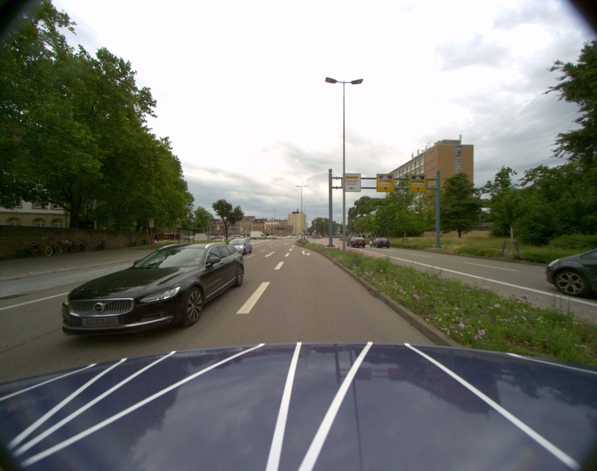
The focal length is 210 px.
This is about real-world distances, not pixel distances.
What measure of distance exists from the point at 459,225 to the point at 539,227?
42.6 feet

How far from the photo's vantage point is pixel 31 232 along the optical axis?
15.0 metres

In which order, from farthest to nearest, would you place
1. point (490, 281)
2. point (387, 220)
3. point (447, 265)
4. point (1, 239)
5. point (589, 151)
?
point (387, 220) → point (589, 151) → point (1, 239) → point (447, 265) → point (490, 281)

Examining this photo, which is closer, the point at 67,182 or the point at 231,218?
the point at 67,182

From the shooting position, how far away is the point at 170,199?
26214 mm

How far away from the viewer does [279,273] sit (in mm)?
9578

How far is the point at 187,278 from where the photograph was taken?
4.17m

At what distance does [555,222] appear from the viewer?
60.5 ft

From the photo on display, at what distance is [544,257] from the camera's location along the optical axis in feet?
35.8

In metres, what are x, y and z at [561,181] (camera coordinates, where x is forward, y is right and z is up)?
(23.65, 29.55, 6.40)

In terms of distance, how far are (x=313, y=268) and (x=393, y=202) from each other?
52.3m

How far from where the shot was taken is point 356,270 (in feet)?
28.3

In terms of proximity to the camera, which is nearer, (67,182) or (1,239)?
(1,239)

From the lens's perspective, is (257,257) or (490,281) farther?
(257,257)

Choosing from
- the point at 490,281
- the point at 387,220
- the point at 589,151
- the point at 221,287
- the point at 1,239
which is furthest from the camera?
the point at 387,220

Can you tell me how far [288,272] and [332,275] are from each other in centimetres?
222

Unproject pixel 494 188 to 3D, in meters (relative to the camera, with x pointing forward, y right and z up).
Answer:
(31.82, 29.57, 7.49)

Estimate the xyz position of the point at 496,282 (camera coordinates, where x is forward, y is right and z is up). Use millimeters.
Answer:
(7259, 6817, -1547)

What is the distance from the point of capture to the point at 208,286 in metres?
4.48

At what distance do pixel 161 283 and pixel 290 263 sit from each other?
31.2 feet

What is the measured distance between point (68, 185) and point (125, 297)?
1101 inches

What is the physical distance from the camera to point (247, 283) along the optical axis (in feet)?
25.2

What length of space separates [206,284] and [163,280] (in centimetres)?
80
